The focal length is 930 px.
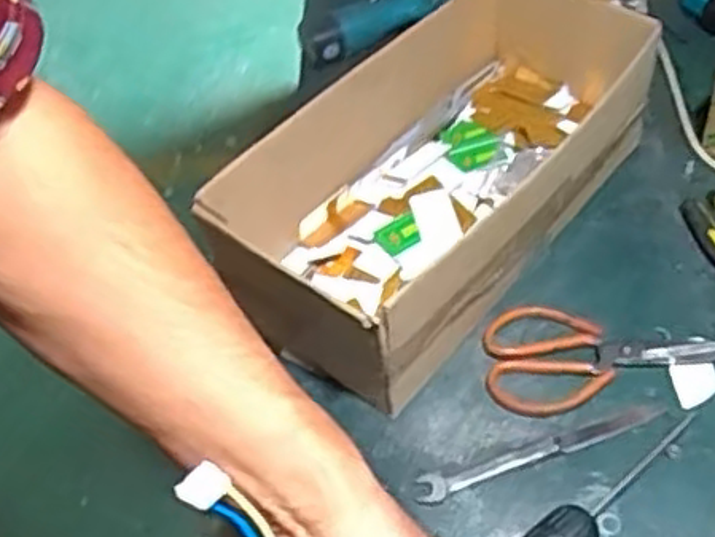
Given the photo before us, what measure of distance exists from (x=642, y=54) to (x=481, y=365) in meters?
0.320

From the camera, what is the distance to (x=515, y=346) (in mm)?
793

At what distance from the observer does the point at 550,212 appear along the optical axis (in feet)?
2.663

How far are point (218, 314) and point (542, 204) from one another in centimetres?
41.2

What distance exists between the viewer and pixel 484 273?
748 mm

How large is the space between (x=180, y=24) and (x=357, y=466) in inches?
85.00

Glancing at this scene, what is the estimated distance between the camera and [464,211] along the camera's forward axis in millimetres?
866

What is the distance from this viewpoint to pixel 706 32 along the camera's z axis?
1.056 meters

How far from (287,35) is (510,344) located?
148.5cm

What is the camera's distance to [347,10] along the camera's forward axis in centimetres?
107.8

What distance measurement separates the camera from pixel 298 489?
443 mm

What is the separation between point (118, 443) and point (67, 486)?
0.094m

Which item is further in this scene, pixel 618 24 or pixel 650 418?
pixel 618 24

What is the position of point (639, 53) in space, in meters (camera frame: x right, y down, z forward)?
(0.259, -0.196, 0.823)

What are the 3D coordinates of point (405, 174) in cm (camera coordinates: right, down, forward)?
(4.8, -9.3, 91.5)

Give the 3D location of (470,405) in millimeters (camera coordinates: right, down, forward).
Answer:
(93, 109, 766)

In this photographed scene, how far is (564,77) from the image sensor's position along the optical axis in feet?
3.098

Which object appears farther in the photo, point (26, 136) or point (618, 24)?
point (618, 24)

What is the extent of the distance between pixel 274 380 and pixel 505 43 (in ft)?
2.108

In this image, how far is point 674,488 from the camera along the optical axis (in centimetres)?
70.0

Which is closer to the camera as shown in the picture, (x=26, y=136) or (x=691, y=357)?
(x=26, y=136)

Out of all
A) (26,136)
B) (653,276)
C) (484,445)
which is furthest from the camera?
(653,276)

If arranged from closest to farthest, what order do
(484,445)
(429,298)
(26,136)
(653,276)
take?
(26,136) → (429,298) → (484,445) → (653,276)
